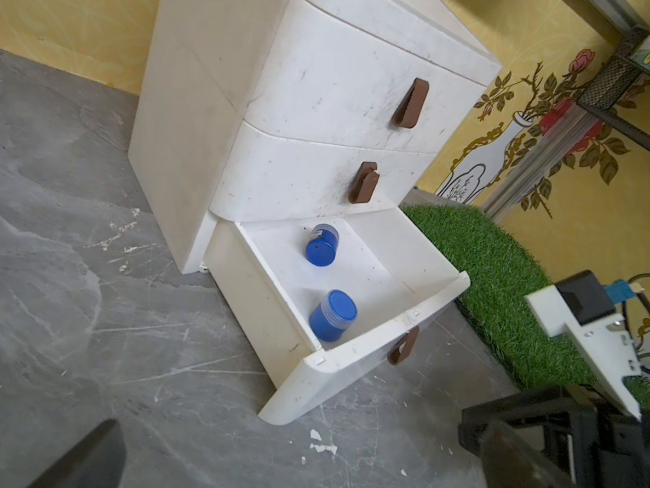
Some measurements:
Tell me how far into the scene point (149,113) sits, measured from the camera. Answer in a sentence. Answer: I'd estimate 33.2 cm.
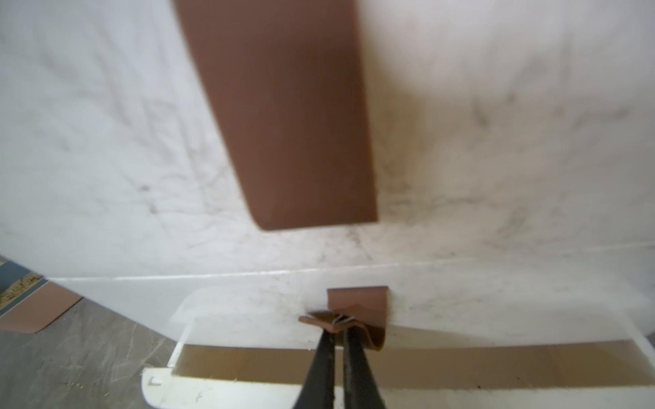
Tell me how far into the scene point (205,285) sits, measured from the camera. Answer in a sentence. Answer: I'd estimate 7.6 cm.
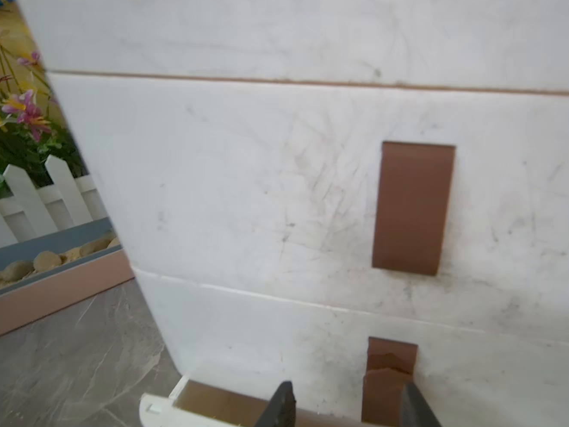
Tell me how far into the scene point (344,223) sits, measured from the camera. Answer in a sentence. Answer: I'd estimate 9.5 cm.
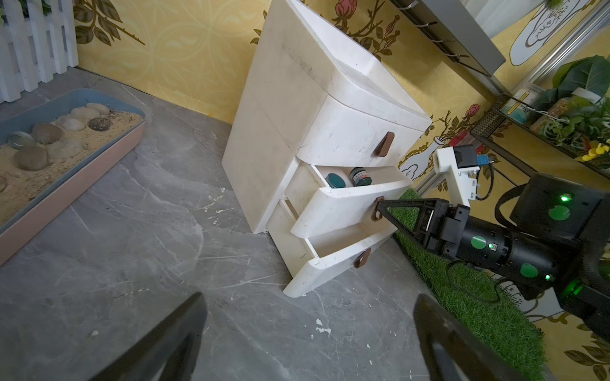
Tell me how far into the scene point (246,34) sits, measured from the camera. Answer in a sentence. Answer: I'd estimate 45.0 cm.
